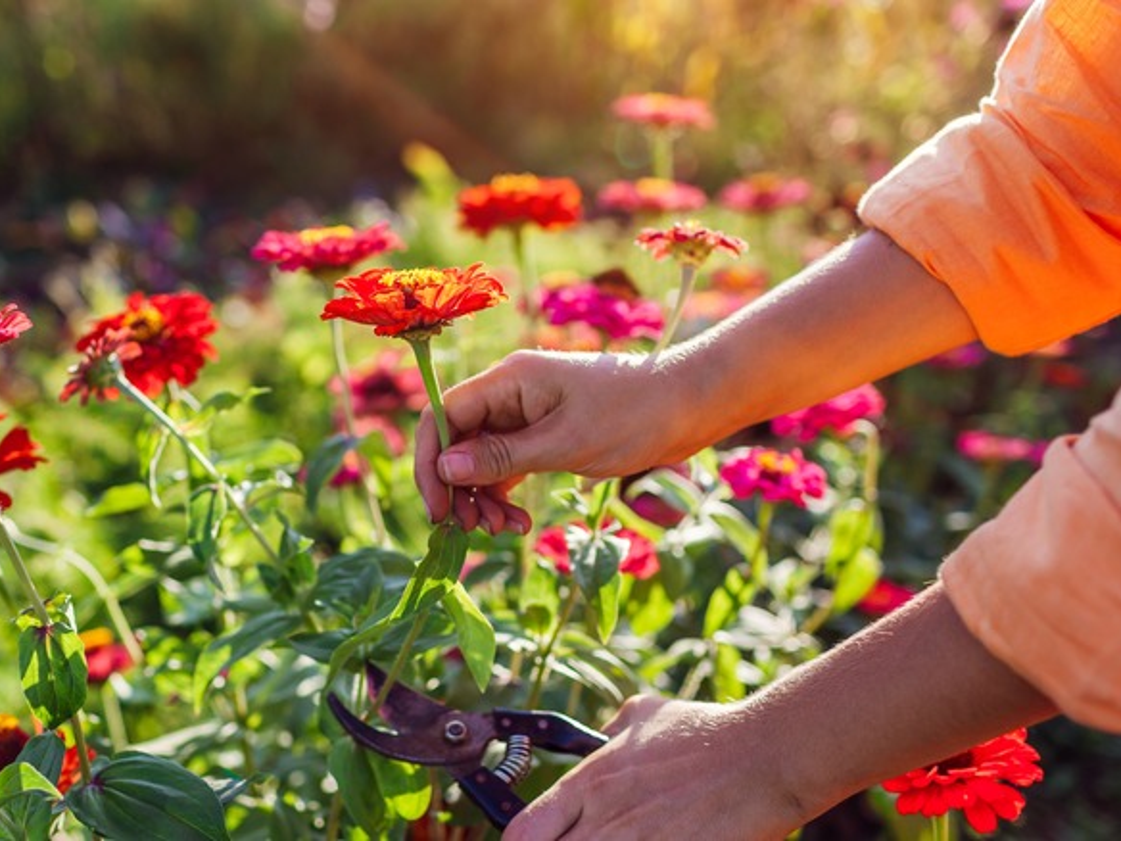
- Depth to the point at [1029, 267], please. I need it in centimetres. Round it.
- Maybe 80 centimetres.
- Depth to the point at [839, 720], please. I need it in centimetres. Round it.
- Maybe 66 centimetres.
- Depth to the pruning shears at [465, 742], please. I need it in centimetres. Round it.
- Maybe 79 centimetres.
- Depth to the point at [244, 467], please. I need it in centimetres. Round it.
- Maybe 87 centimetres.
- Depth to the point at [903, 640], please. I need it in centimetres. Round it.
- Maybe 66 centimetres.
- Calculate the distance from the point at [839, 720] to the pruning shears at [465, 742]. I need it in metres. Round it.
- roughly 0.19 metres
